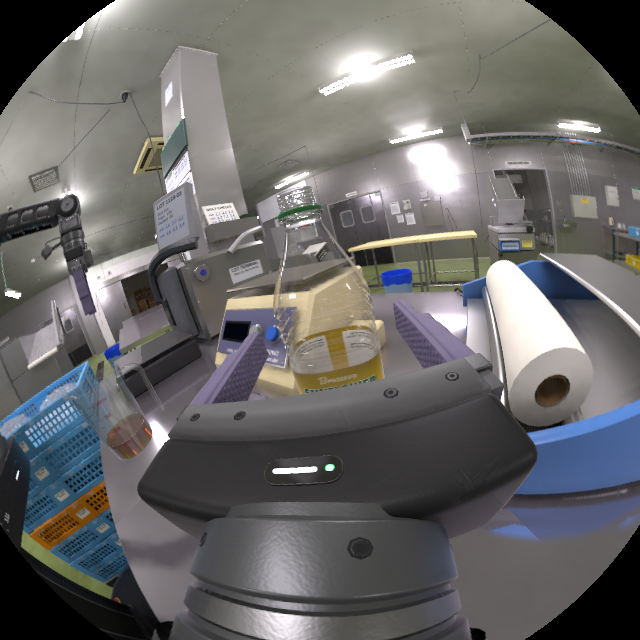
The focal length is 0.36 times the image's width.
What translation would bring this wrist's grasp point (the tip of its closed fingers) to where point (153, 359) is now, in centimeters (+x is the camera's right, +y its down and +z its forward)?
(-49.4, 10.7, 35.5)

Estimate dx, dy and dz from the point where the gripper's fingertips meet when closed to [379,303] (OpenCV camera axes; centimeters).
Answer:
(18.0, -6.0, 51.6)

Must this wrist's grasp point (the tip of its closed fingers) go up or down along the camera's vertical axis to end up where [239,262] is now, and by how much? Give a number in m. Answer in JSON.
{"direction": "up", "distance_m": 0.234}

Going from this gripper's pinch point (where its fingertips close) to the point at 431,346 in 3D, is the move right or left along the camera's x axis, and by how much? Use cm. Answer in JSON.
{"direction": "right", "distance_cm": 4.9}

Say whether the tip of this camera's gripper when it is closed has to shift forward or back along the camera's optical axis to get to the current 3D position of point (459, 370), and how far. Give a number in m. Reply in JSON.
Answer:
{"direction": "back", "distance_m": 0.122}

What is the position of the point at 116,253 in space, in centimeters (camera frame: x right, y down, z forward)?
(-722.1, -236.0, 560.4)

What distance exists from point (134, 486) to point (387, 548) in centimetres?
40.2

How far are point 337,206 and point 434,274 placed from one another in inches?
158.63

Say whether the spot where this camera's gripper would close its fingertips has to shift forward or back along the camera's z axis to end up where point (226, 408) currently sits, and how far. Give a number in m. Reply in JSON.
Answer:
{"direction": "back", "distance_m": 0.110}

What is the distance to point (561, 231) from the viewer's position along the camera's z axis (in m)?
2.756

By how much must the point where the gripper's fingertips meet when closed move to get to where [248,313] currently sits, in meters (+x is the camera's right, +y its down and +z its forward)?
(-0.156, -0.022, 0.277)

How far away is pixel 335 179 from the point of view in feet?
18.455

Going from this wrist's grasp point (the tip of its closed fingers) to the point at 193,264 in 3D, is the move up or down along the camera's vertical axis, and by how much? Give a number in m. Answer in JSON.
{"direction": "up", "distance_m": 0.199}

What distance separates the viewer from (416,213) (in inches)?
192.24

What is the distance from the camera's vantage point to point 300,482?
1.63 inches

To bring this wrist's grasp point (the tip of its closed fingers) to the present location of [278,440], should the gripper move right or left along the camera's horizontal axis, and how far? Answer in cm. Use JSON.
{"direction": "left", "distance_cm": 1.8}

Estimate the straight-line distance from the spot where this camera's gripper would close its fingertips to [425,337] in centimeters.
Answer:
8.8

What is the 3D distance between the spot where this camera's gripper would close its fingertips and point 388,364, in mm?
242

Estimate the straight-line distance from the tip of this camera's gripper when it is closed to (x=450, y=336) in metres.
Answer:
0.101

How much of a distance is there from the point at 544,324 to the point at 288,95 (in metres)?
3.312
